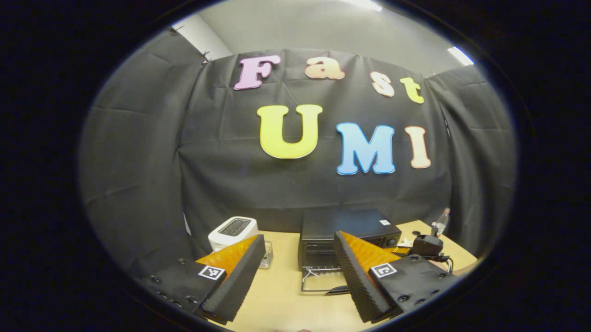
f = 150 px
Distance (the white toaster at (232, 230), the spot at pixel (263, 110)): 0.662 m.
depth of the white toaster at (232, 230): 0.464 m.
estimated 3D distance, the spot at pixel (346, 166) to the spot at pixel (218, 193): 0.720 m.
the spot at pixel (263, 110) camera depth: 0.713 m.
